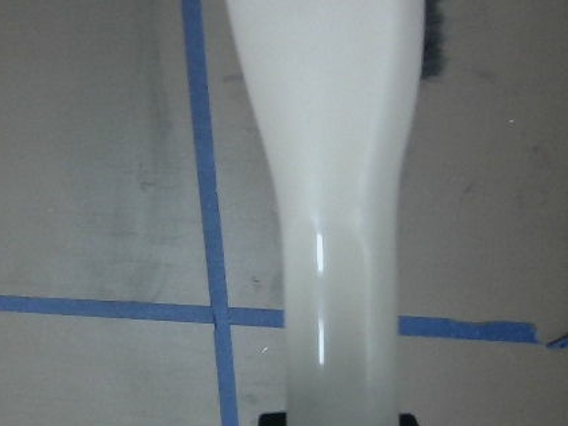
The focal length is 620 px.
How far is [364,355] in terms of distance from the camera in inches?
4.83

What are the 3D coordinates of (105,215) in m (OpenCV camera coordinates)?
(-0.094, 0.001, 0.332)

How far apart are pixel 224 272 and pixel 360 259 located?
205 mm

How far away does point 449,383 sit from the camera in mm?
297

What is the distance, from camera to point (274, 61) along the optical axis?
4.69 inches

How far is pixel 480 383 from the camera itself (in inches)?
11.49

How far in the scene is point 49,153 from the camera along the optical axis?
13.13 inches

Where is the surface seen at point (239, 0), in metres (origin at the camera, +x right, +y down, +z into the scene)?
(-0.009, -0.041, 0.122)

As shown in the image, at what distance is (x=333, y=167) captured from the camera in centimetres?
11.8

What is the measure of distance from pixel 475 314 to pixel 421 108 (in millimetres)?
98

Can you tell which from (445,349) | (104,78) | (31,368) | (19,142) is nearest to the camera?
(445,349)

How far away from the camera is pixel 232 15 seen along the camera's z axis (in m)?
0.125

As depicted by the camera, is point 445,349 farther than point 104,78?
No

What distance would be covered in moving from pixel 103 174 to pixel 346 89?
9.32 inches

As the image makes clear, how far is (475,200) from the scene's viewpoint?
272 mm

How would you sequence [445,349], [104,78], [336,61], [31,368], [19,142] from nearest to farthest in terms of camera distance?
[336,61] < [445,349] < [104,78] < [19,142] < [31,368]

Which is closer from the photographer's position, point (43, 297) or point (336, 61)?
point (336, 61)

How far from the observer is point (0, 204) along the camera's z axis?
0.352 meters

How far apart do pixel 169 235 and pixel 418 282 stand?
129 mm

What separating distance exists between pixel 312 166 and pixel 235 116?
18.4 cm

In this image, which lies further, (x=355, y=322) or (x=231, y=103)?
(x=231, y=103)

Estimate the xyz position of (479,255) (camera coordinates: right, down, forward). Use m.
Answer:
(0.088, 0.019, 0.278)

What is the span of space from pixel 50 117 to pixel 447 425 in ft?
0.836
